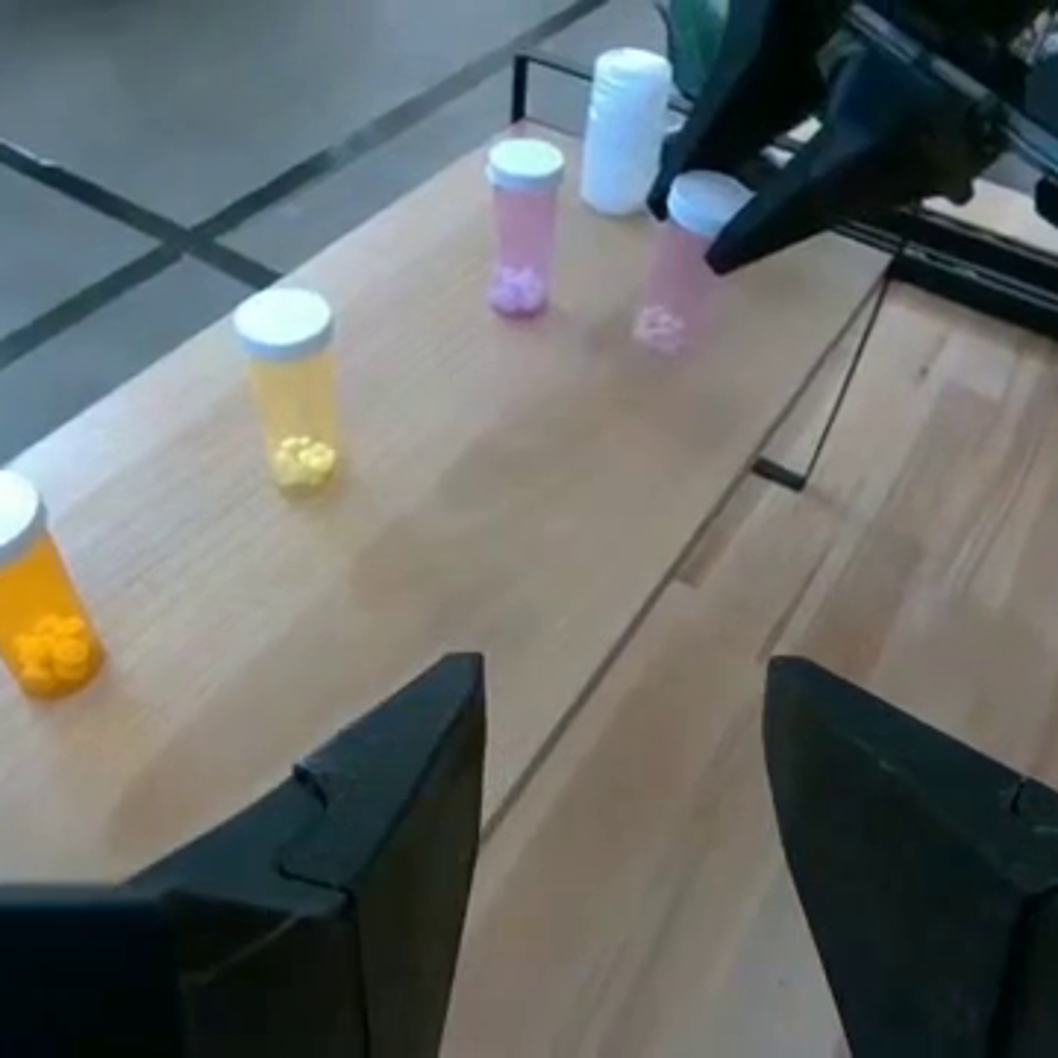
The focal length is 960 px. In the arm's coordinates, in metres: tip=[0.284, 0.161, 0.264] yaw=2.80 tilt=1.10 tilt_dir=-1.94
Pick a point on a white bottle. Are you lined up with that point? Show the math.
White bottle: at (630, 89)
Going straight down, the gripper lands at: (568, 1031)
Gap right in the image ≈ 0.024 m
Gap up in the image ≈ 0.339 m
Image right, in the arm's axes = (cos(yaw), sin(yaw)) = (cos(2.80), sin(2.80)) = (-0.942, 0.335)
Image up, in the arm's axes = (-sin(yaw), cos(yaw)) = (-0.335, -0.942)
Move = gap right × image right + gap up × image up = 0.024 × (-0.942, 0.335) + 0.339 × (-0.335, -0.942) = (-0.136, -0.311) m
New position = tip + move = (0.284, 0.161) + (-0.136, -0.311) = (0.148, -0.150) m
Length of the move = √((-0.136)² + (-0.311)²) = 0.339 m
Lined up (within 0.02 m)? 0.339 ≥ 0.02, so no
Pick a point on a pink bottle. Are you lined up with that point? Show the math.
Pink bottle: at (527, 160)
Going straight down, the gripper lands at: (568, 1031)
Gap right in the image ≈ -0.017 m
Gap up in the image ≈ 0.262 m
Image right, in the arm's axes = (cos(yaw), sin(yaw)) = (cos(2.80), sin(2.80)) = (-0.942, 0.335)
Image up, in the arm's axes = (-sin(yaw), cos(yaw)) = (-0.335, -0.942)
Move = gap right × image right + gap up × image up = -0.017 × (-0.942, 0.335) + 0.262 × (-0.335, -0.942) = (-0.072, -0.252) m
New position = tip + move = (0.284, 0.161) + (-0.072, -0.252) = (0.212, -0.091) m
Length of the move = √((-0.072)² + (-0.252)²) = 0.262 m
Lined up (within 0.02 m)? 0.262 ≥ 0.02, so no
